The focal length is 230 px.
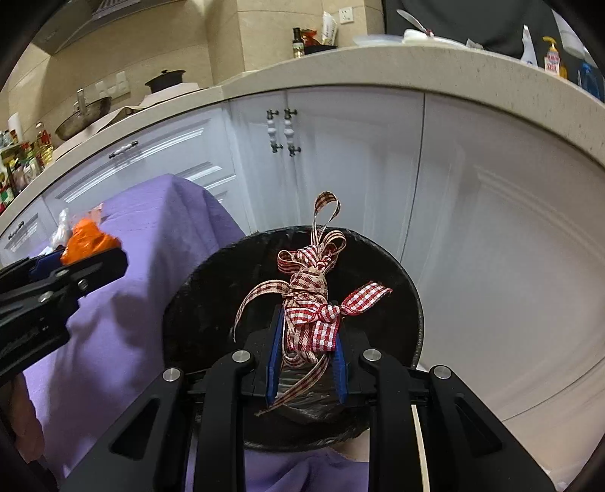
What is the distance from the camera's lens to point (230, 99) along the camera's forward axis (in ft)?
2.220

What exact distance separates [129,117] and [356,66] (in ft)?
2.381

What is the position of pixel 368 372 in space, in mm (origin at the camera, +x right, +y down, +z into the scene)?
(22, 41, 71)

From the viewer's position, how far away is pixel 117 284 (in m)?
0.160

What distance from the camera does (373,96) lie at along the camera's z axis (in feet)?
0.930

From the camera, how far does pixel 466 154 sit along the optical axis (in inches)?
8.64

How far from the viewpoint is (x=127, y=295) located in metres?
0.150

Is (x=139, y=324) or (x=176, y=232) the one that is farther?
(x=176, y=232)

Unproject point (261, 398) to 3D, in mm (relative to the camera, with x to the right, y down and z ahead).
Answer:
(-14, 44, 61)

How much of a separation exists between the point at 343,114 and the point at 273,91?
234 millimetres

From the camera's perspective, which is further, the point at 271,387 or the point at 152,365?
the point at 152,365

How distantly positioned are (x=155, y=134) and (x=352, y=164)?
689mm

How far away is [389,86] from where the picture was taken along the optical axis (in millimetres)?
242

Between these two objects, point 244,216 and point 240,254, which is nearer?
point 240,254

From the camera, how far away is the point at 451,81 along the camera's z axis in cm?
16.1

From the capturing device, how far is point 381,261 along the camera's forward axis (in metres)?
0.269

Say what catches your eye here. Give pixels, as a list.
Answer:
- orange bag (85,238)

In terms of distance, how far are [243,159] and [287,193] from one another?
31.4cm
